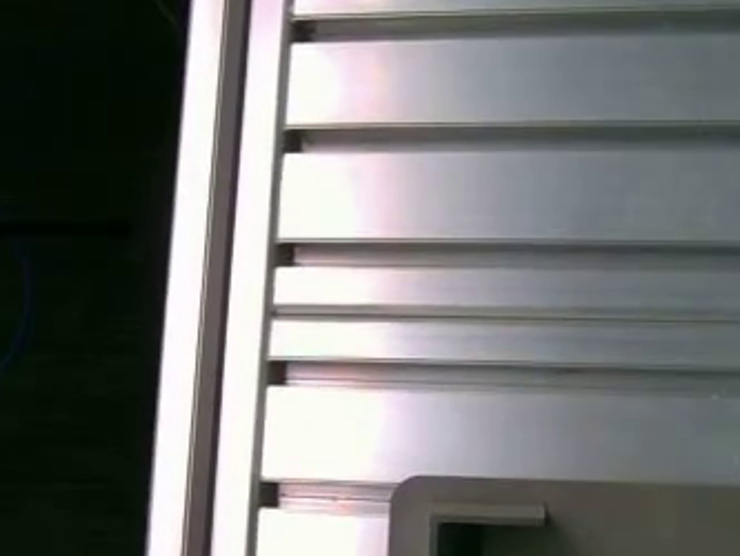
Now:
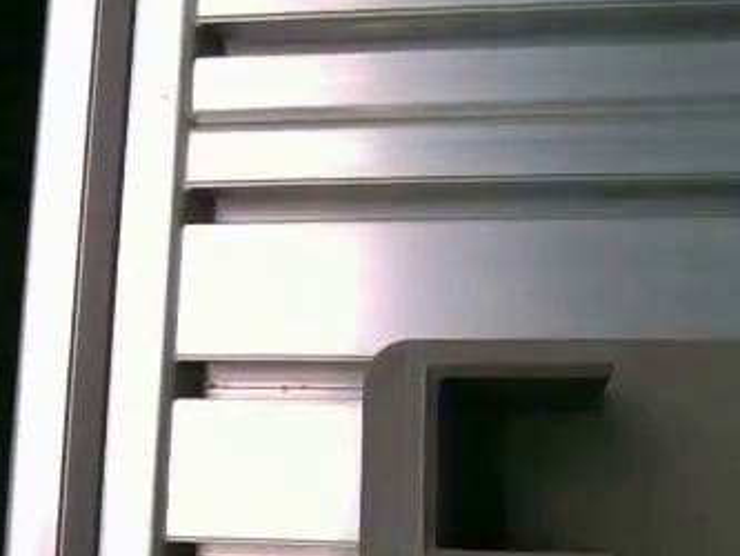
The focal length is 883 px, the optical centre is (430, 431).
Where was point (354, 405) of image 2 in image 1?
[383, 516]
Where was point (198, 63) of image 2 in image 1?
[278, 271]
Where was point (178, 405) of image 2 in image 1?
[262, 512]
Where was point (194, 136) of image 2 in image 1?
[275, 323]
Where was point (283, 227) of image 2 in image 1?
[337, 391]
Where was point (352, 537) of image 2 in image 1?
out of view
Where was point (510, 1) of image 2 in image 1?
[497, 236]
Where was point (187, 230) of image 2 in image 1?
[269, 390]
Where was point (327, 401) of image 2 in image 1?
[365, 511]
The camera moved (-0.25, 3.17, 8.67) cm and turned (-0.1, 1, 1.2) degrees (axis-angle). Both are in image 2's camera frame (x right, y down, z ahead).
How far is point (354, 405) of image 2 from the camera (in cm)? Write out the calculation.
Match in image 1: (383, 516)
Lens distortion: small
With the camera's turn undone = (383, 516) rotated by (0.1, -1, -1.2) degrees = (369, 516)
Parallax in y = 516 − 405 = 111 px
Pixels from centre = 516 − 431 = 85 px
Depth = (focal length × move down − pixels from centre × move ahead) ÷ parallax = (883 × 3.17 − 85 × 8.67) ÷ 111 = (2799.11 − 736.95) ÷ 111 = 2062.16 ÷ 111 = 18.6 cm
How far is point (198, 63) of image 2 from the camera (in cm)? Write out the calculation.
Match in image 1: (278, 271)
Lens distortion: small
With the camera's turn undone = (278, 271) rotated by (0.1, -1, -1.2) degrees = (259, 272)
Parallax in y = 272 − 63 = 209 px
Pixels from centre = 272 − 431 = -159 px
Depth = (focal length × move down − pixels from centre × move ahead) ÷ parallax = (883 × 3.17 − (-159) × 8.67) ÷ 209 = (2799.11 − (-1378.53)) ÷ 209 = 4177.64 ÷ 209 = 20.0 cm
